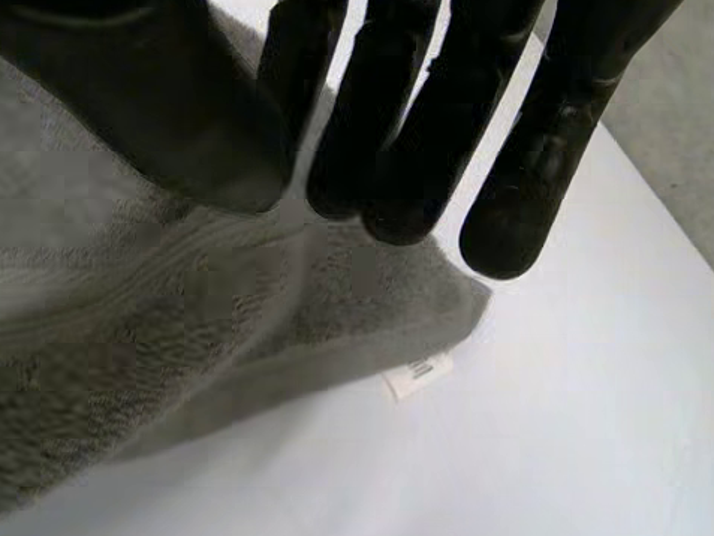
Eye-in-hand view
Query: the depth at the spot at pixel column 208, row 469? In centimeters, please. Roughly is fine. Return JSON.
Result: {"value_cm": 20}
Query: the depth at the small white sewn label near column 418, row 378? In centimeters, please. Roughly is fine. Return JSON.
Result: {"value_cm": 28}
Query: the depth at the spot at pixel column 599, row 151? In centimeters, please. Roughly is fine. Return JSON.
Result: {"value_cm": 58}
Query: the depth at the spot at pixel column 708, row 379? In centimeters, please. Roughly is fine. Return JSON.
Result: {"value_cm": 48}
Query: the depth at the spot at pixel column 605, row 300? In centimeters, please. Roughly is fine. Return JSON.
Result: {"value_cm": 43}
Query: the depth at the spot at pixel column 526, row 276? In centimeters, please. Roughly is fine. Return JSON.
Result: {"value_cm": 38}
